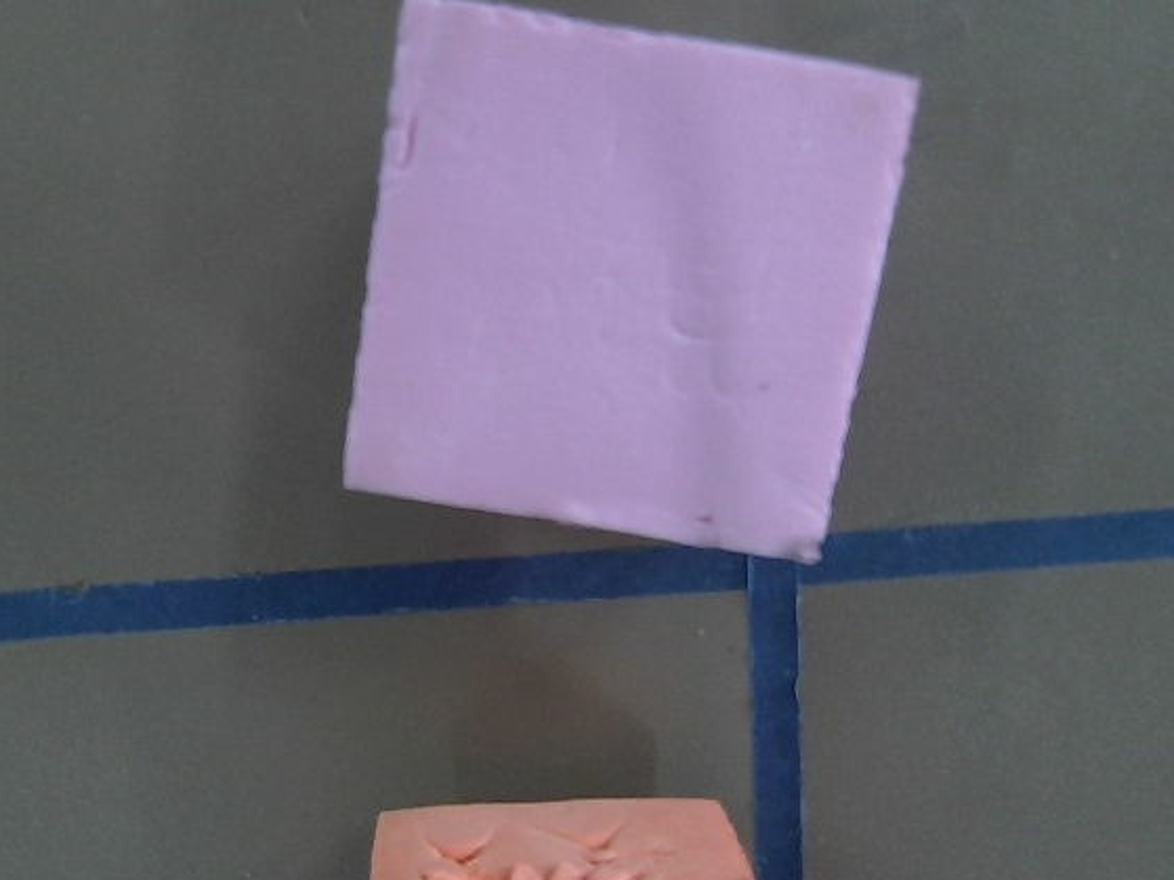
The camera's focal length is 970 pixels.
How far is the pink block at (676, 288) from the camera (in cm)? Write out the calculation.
True size ~ 6.1 cm
Edge pixels: (373, 238), (868, 321)
Size in the image = sqrt((868 - 373)**2 + (321 - 238)**2) = 502 px
Distance from the camera = focal length * true size / size in the image = 970 * 6.1 / 502 = 11.8 cm
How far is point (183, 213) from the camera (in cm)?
17.3
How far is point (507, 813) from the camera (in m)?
0.15
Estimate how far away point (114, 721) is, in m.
0.19
